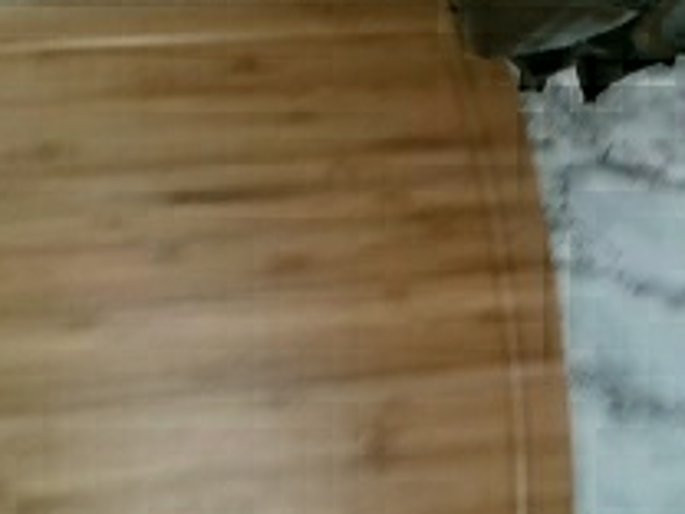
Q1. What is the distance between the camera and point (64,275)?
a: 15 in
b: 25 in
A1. a

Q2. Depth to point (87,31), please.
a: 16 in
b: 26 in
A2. a

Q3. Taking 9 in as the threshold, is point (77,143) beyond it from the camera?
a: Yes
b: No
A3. a

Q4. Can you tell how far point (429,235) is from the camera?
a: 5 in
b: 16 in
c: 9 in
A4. b

